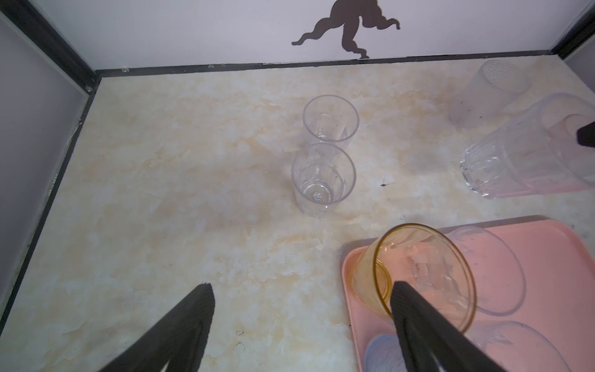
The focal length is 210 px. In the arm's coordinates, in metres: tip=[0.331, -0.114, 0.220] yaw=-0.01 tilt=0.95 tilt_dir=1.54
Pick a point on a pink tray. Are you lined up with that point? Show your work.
Pink tray: pixel (536, 241)
Spot straight below the gripper: (295, 295)
Error right in the image ≈ 0.380 m
Error up in the image ≈ 0.066 m
Image right, in the arm's axes = (cos(yaw), sin(yaw)) = (cos(-0.01), sin(-0.01)) = (1.000, -0.010)
Image up, in the arm's axes = (-sin(yaw), cos(yaw)) = (0.010, 1.000)
Move = error right × image right + error up × image up = 0.380 × (1.000, -0.010) + 0.066 × (0.010, 1.000) = (0.381, 0.062) m
New position = tip + move = (0.331, -0.114) + (0.381, 0.062) = (0.712, -0.052) m
Distance to move = √(0.381² + 0.062²) = 0.386 m
Lined up (within 0.02 m)? 0.386 ≥ 0.02, so no
